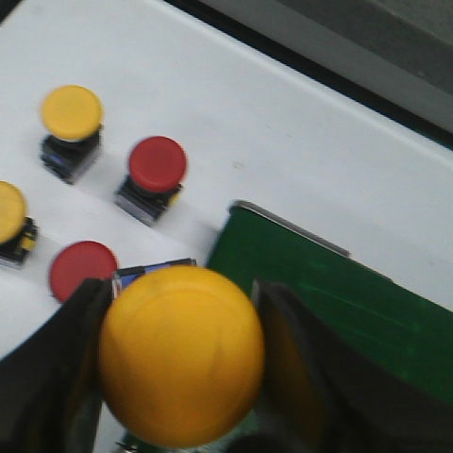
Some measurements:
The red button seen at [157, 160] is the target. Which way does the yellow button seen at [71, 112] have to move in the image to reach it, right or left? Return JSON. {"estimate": "right"}
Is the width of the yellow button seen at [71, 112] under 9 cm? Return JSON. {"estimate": true}
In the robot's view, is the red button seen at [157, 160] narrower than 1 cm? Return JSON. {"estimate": false}
